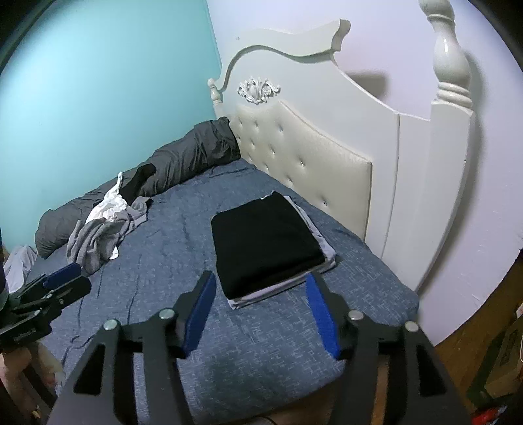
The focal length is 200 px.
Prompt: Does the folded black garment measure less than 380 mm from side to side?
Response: yes

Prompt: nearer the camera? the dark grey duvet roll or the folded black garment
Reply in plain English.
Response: The folded black garment, by the look of it.

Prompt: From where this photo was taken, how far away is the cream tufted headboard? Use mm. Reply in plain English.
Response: It's 541 mm away.

